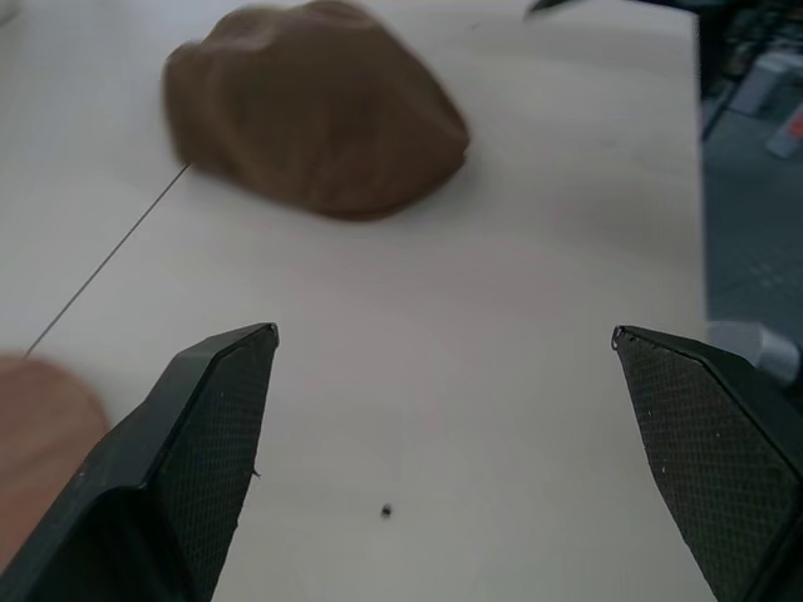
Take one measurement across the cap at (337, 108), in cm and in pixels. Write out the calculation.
Actual span ≈ 23.9 cm
Edge pixels: (167, 60), (467, 146)
Span in the image = sqrt((467 - 167)^2 + (146 - 60)^2) = 312 px
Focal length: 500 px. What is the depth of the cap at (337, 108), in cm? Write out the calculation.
Distance = focal length * actual span / span in the image = 500 * 23.9 / 312 = 38.3 cm
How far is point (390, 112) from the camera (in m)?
0.358
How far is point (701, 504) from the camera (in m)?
0.074
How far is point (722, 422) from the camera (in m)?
0.069
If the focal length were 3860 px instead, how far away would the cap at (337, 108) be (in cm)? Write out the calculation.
Distance = focal length * actual span / span in the image = 3860 * 23.9 / 312 = 295.7 cm
